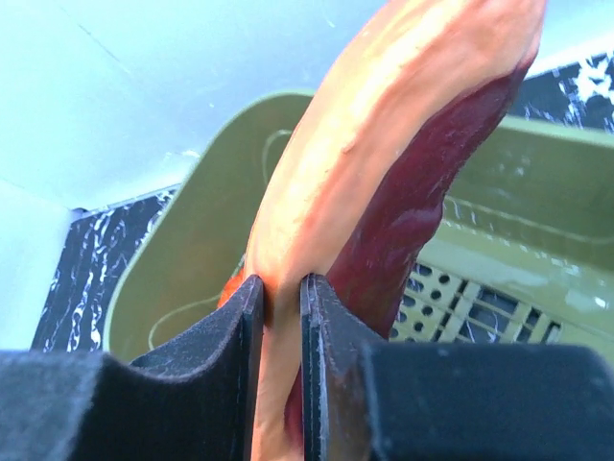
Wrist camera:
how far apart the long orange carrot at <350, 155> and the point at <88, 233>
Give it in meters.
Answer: 0.746
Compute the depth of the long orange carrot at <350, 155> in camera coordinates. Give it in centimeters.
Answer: 11.9
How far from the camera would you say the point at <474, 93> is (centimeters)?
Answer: 12.7
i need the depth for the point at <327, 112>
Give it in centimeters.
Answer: 12.1
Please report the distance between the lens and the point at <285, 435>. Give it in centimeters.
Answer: 15.3
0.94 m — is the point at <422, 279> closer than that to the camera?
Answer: Yes.
